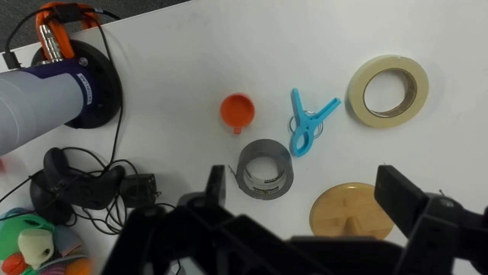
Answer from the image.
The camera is 476 millimetres above the table.
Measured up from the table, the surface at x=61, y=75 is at 78 millimetres.
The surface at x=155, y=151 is 0 millimetres above the table.
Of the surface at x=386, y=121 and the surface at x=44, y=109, the surface at x=386, y=121 is lower.
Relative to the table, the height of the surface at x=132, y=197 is 50 millimetres.
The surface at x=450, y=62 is 0 millimetres above the table.
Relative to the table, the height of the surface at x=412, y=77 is 20 millimetres.
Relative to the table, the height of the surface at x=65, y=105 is 101 millimetres.
